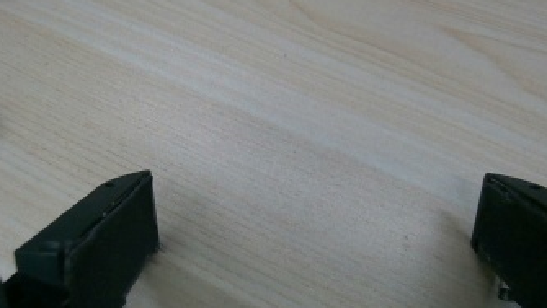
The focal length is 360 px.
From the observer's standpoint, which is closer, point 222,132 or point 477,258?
point 477,258

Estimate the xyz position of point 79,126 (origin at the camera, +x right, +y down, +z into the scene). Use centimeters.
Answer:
(-6.6, -0.9, 12.1)

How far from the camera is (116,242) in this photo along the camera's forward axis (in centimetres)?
6.9

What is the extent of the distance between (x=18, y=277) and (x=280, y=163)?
7.2 centimetres

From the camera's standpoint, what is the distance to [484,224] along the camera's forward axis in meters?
0.08

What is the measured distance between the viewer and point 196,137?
0.12m

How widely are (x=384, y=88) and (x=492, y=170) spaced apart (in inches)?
1.74

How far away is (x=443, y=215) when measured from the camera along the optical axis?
0.339ft

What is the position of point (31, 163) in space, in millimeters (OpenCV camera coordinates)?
(-77, 3, 115)

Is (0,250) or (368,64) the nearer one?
(0,250)

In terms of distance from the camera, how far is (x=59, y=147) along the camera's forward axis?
0.12m

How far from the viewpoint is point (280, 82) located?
0.13 m

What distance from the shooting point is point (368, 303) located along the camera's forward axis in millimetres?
92

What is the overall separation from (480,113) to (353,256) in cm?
6.9

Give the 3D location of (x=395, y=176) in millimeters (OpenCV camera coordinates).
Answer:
(38, 7, 110)

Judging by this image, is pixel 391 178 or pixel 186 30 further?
pixel 186 30

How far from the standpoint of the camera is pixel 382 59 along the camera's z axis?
0.436 feet

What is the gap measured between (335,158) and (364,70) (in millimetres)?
39

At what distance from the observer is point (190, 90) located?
128 millimetres

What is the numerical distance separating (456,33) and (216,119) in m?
0.10

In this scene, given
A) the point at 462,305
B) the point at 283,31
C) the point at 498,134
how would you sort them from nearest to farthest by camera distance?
1. the point at 462,305
2. the point at 498,134
3. the point at 283,31

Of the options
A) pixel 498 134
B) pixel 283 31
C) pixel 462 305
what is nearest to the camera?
pixel 462 305

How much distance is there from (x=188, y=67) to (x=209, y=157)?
3.9 cm
